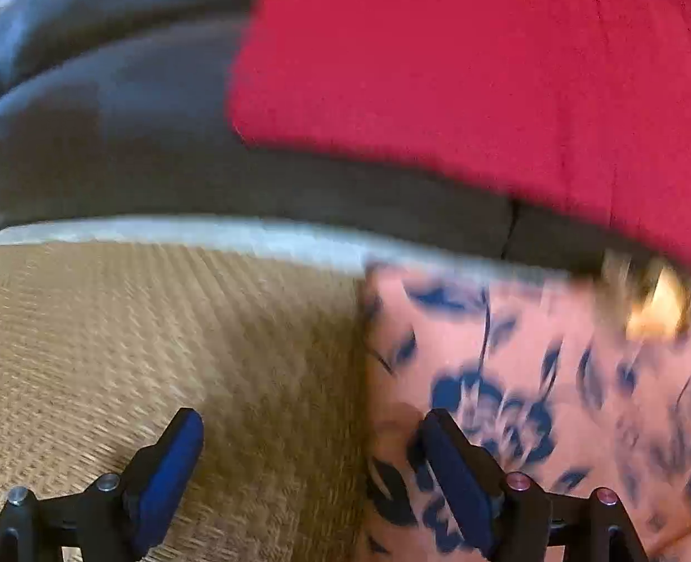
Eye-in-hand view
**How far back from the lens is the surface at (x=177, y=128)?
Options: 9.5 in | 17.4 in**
9.5 in

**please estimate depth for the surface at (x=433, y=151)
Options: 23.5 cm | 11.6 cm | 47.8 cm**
23.5 cm

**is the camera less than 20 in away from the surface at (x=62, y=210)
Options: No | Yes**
Yes

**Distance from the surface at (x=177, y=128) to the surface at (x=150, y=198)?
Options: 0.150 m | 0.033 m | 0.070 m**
0.070 m

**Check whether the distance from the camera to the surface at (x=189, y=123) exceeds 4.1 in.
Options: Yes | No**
Yes

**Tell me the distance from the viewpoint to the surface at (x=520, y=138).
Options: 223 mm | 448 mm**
223 mm

